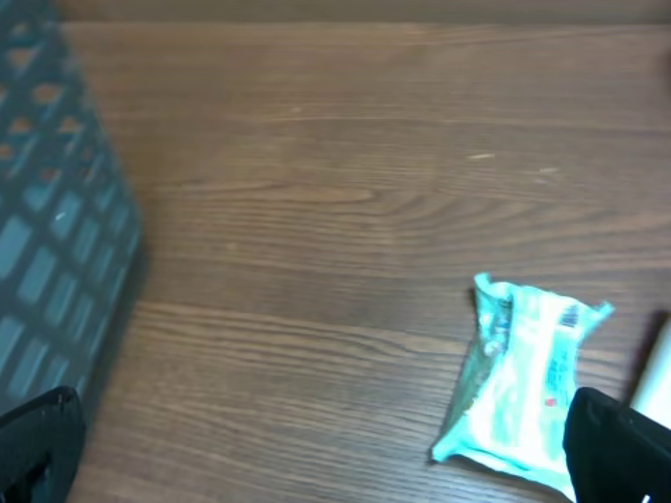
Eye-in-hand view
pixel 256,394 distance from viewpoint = 28.6 centimeters
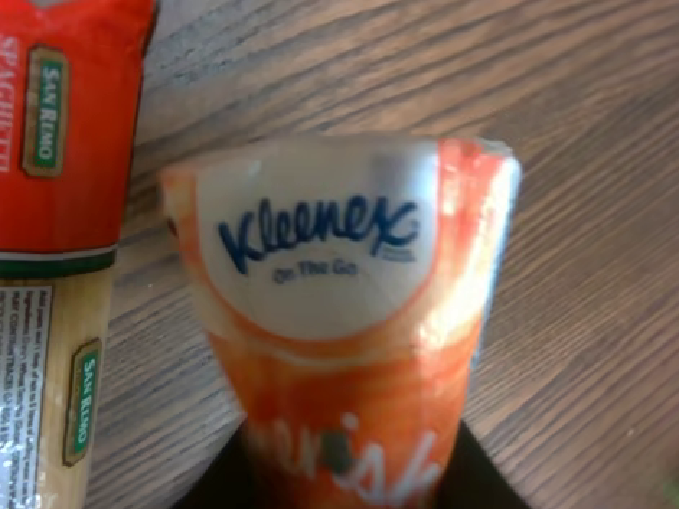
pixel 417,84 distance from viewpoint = 14.9 centimeters
